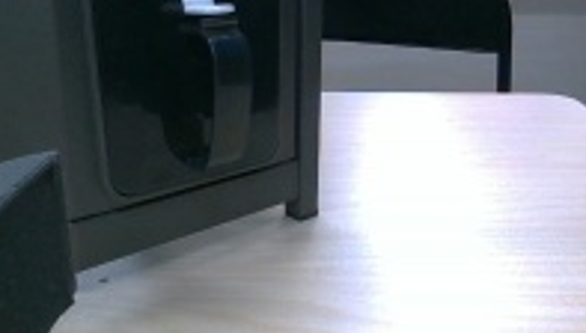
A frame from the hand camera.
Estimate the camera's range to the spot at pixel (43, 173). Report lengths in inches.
Somewhere near 4 in.

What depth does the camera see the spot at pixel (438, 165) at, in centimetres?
33 cm, roughly.

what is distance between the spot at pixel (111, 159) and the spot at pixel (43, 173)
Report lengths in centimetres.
About 11 cm, straight-line.

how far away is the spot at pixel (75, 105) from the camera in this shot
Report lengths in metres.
Depth: 0.18 m.

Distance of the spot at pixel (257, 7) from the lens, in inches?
Depth: 8 in.

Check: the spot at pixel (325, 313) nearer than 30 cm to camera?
Yes

